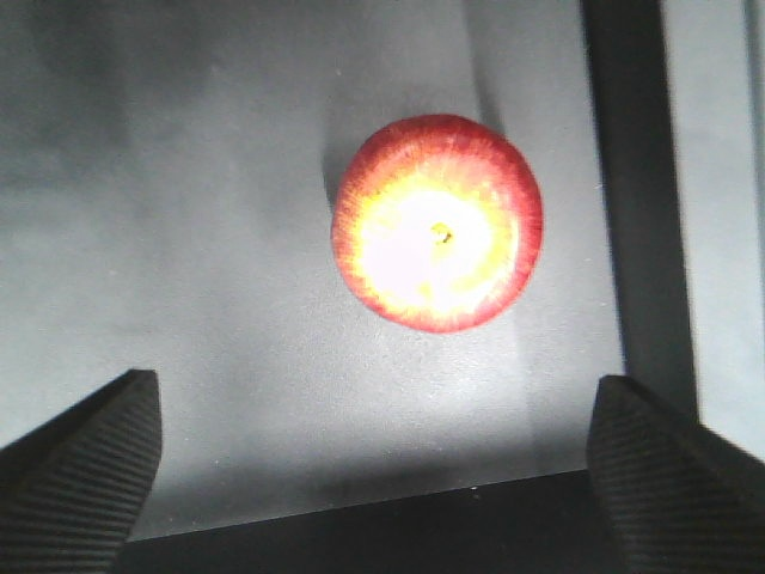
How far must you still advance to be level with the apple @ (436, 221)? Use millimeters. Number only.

77

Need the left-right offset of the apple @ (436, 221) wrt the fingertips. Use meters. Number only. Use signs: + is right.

+0.016

